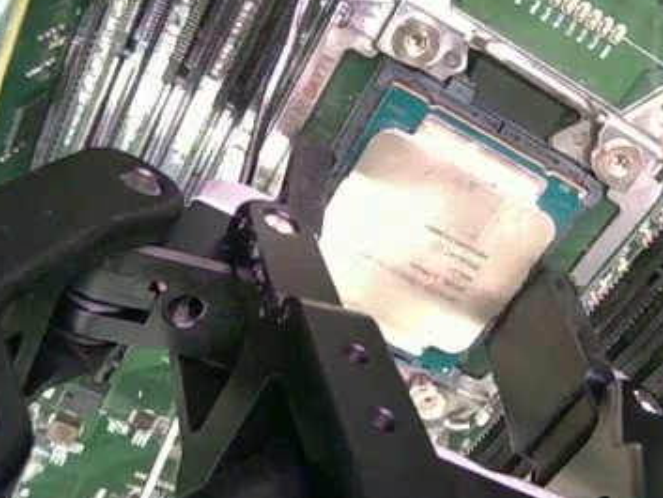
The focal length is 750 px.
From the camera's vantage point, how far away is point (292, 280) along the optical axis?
0.10 metres

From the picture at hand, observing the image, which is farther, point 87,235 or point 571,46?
point 571,46

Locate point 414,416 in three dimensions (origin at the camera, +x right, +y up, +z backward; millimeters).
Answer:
(9, -18, -79)

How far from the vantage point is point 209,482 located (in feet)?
0.24

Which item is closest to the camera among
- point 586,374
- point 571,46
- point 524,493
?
point 524,493

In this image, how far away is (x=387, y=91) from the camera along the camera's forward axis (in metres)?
0.14

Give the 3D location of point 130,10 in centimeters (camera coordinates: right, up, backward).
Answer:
(-3.6, 4.3, -13.9)

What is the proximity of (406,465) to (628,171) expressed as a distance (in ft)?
0.31

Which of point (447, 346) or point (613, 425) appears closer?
point (613, 425)

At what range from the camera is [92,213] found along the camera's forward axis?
94mm

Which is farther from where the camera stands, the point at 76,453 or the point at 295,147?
the point at 76,453

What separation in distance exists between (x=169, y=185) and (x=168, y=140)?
45mm

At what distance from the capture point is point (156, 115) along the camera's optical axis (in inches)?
5.82

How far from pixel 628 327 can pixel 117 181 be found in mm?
120

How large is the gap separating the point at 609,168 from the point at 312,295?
7.7cm

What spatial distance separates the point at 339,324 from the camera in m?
0.09

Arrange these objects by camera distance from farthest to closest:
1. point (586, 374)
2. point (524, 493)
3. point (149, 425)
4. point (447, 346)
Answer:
point (149, 425) > point (447, 346) > point (586, 374) > point (524, 493)

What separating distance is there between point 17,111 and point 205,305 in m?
0.05

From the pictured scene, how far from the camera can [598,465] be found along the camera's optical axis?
10.2cm

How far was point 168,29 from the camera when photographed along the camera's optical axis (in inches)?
5.52

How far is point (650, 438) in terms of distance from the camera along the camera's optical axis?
10.1 centimetres

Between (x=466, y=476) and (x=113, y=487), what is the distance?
5.56 inches

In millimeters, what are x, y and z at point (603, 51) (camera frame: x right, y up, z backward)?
(52, 37, -139)
